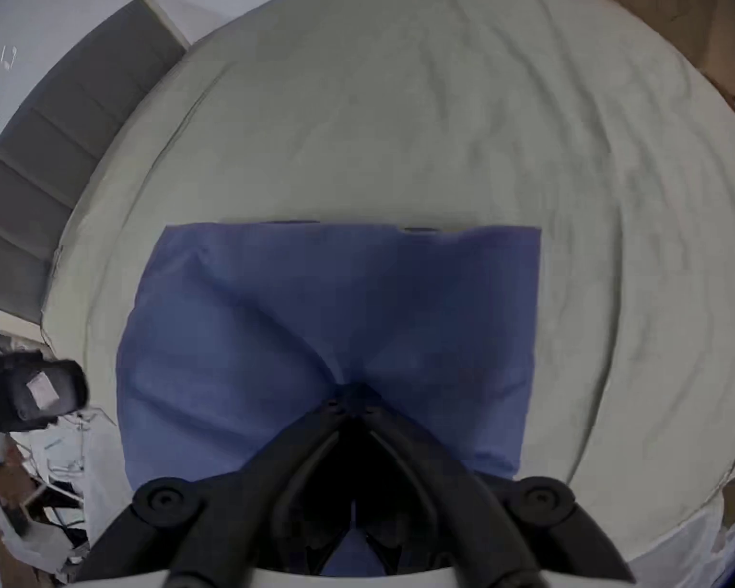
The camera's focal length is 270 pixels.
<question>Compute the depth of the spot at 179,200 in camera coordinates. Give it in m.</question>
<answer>0.217</answer>
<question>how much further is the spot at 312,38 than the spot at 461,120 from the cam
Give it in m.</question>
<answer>0.102</answer>
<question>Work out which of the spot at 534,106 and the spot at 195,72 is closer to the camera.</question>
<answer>spot at 534,106</answer>
